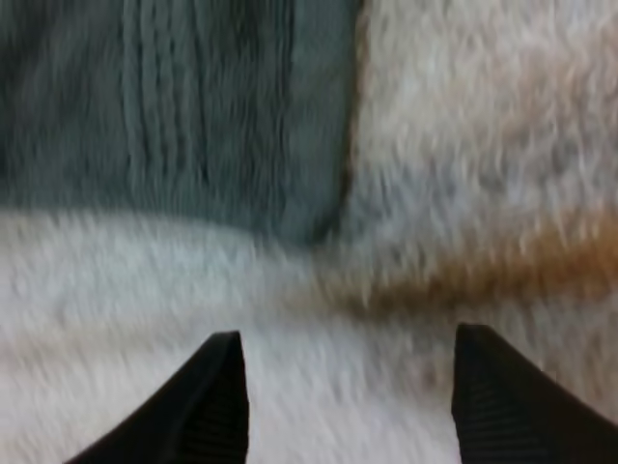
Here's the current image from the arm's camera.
the point at (316, 278) vs the point at (533, 65), which is further away
the point at (316, 278)
Which is the closer of the two, the point at (275, 294) or the point at (342, 47)?
the point at (342, 47)
As seen in the photo, which lies farther from the camera: the point at (435, 396) or the point at (145, 294)?
the point at (145, 294)
Quick one: depth of the point at (468, 17), in centimetres? Round it.
approximately 13 centimeters
I'm wondering how far the point at (316, 278) is from the point at (435, 396). (in centimetres) Round it.
approximately 4 centimeters
